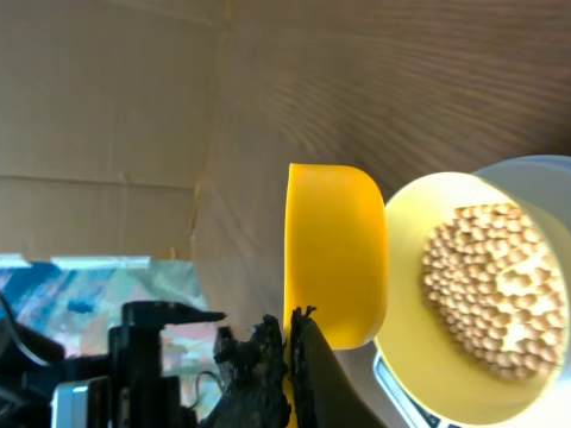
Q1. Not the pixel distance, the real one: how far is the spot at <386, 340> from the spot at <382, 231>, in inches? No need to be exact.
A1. 5 inches.

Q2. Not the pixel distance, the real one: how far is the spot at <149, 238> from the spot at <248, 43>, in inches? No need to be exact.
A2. 22 inches.

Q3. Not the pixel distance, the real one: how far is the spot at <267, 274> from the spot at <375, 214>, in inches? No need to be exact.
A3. 18 inches.

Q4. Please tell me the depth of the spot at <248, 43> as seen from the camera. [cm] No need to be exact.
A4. 69 centimetres.

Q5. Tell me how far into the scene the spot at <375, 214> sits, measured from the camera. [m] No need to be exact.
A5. 0.12 metres.

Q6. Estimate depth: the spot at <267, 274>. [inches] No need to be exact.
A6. 23 inches.

